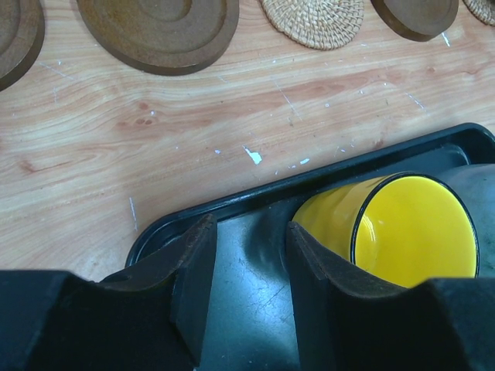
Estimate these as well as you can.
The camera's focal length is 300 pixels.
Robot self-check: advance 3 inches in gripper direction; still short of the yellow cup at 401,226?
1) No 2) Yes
1
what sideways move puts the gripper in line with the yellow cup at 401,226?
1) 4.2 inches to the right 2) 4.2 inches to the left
1
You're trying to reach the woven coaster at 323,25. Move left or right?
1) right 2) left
1
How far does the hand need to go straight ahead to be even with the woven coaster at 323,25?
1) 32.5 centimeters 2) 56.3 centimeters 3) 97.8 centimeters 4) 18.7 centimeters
4
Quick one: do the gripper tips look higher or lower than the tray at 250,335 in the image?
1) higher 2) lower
1
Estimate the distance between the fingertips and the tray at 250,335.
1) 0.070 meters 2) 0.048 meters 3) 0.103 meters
3
